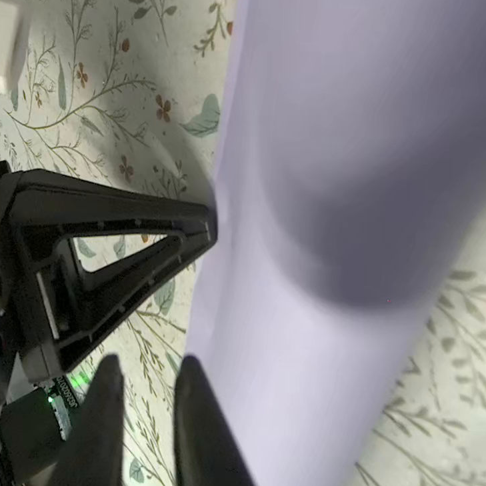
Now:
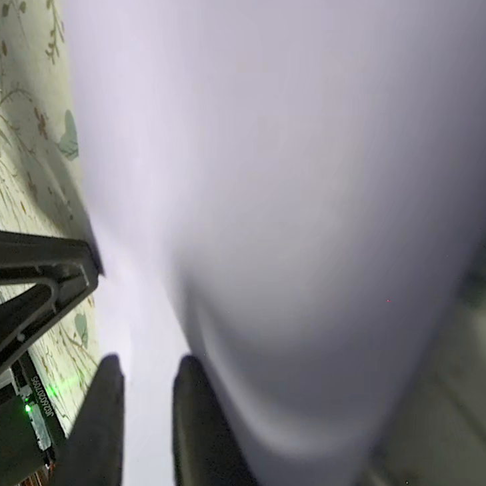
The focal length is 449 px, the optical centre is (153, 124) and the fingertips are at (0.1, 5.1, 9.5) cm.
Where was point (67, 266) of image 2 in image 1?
[196, 222]
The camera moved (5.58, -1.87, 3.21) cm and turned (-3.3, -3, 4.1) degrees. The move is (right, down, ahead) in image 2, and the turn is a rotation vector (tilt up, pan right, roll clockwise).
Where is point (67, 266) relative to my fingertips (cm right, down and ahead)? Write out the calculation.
In image 1: (196, 222)
Lens distortion: small
Without the rotation = (196, 222) rotated by (3.3, 3, -4.1) degrees = (225, 192)
Shift in x = 225 - 67 = 158 px
Pixels from centre = 225 - 153 = 72 px
Depth = (focal length * move right - pixels from centre * move ahead) / shift = (449 * 5.58 - 72 * 3.21) / 158 = (2505.42 - 231.12) / 158 = 2274.3 / 158 = 14.4 cm
Right of the camera ~ -2.8 cm
Down from the camera ~ 4.3 cm
Offset = (right, down, depth) - fingertips = (-2.8, 4.3, 14.4) - (0.1, 5.1, 9.5) = (-2.9, -0.8, 4.9) cm
Between the fingers? no
